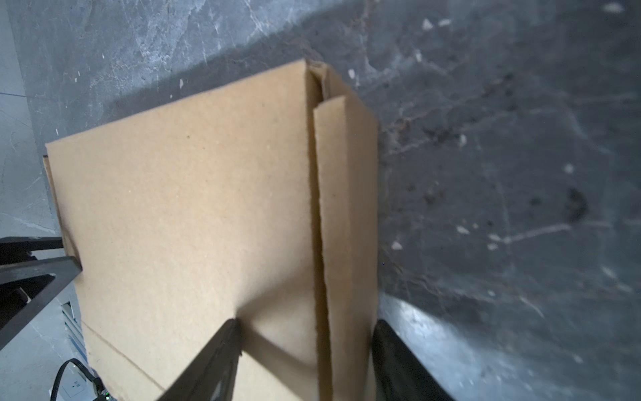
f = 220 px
Say how far the tool tip is from the cardboard at 214,196. In inches, please. 2.5 inches
